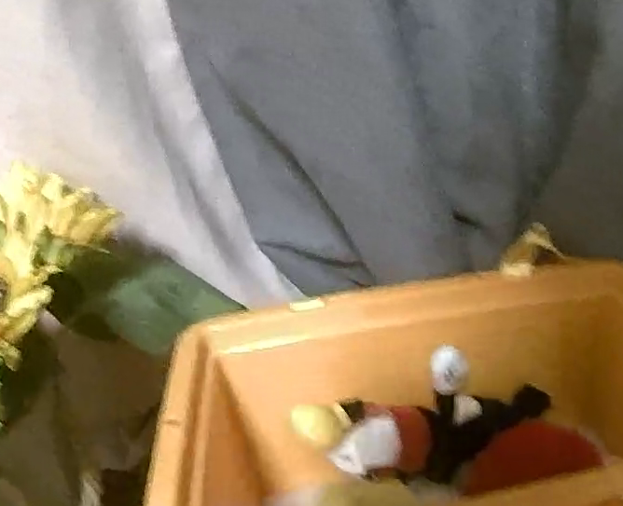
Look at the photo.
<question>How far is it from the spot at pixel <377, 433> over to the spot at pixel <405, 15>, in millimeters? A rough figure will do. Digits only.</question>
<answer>241</answer>
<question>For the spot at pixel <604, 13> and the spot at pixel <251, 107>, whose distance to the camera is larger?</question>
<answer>spot at pixel <251, 107></answer>
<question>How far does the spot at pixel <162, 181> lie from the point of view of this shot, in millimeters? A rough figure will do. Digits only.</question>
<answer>372</answer>
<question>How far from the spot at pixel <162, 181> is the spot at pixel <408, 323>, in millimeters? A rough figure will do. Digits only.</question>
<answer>186</answer>
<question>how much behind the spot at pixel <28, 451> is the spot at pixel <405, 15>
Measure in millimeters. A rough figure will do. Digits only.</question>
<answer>62</answer>
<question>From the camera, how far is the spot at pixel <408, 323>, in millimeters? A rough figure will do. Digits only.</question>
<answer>342</answer>
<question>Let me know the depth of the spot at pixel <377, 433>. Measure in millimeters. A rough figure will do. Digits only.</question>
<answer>286</answer>
